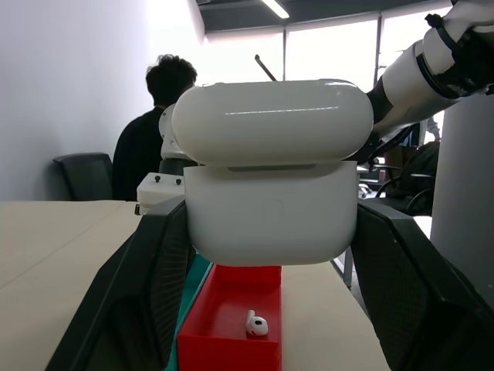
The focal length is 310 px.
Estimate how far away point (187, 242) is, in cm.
9.0
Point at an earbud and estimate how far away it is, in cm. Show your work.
Location: (256, 326)
Edges: (246, 323), (266, 323)
Apparent size = 266 - 246 = 20 px
True size ≈ 2.0 cm
Distance from the camera = focal length · true size / apparent size = 310 · 2.0 / 20 = 31.0 cm
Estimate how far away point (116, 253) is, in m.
0.068
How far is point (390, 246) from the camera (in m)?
0.072
